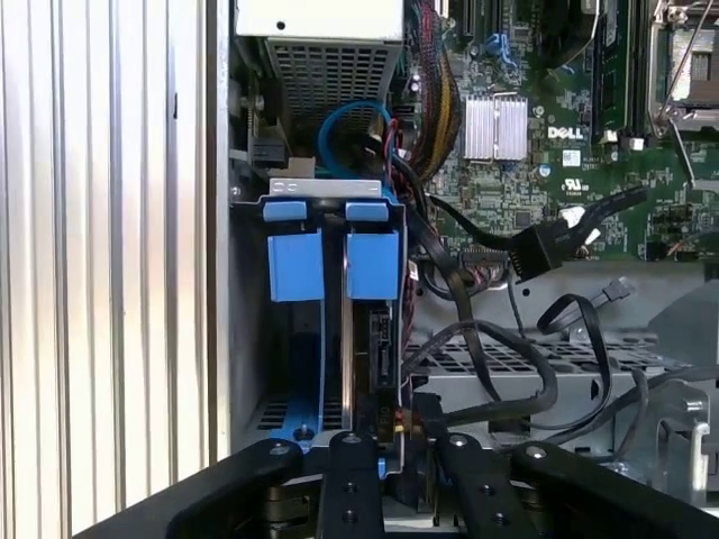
Q1. Would you say the surface at (531, 51) lies more than 450mm from where the camera is? Return a boolean.
A1. false

Q2. checking depth order, the surface at (591, 134) or the surface at (319, 147) nearer the camera? Reply in plain English.
A2. The surface at (319, 147).

Q3. which of the surface at (456, 293) and the surface at (281, 220) does the camera see from farther away
Reply in plain English.
A3. The surface at (456, 293) is the farther one.

Q4. Let me know the depth of the surface at (701, 227). (in mm) Reply in plain English.
A4. 326mm, roughly.

